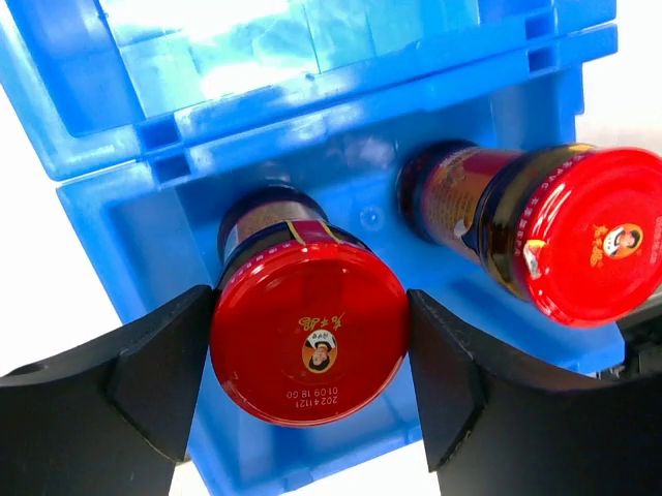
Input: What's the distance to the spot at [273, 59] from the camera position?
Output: 22.7 centimeters.
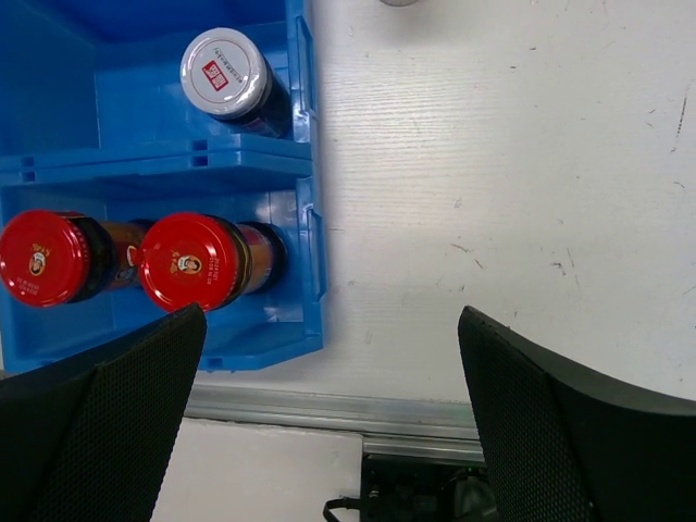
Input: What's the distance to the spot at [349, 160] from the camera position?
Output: 38.8 centimeters.
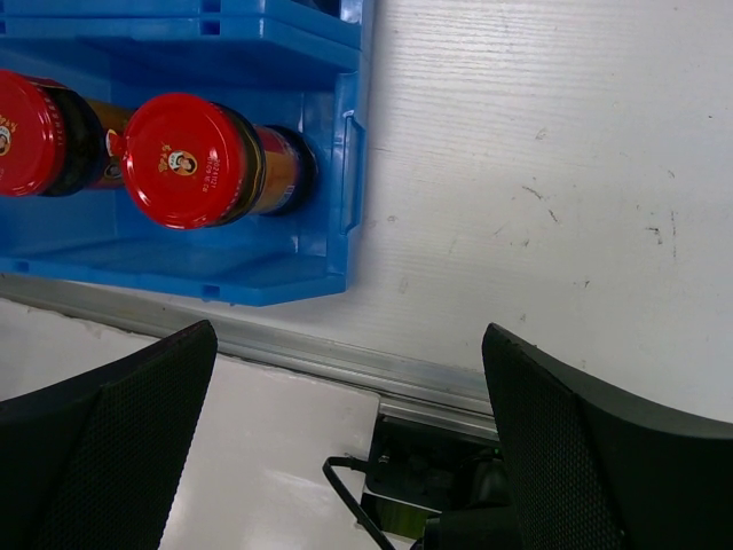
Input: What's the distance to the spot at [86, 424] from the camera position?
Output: 8.2 centimeters.
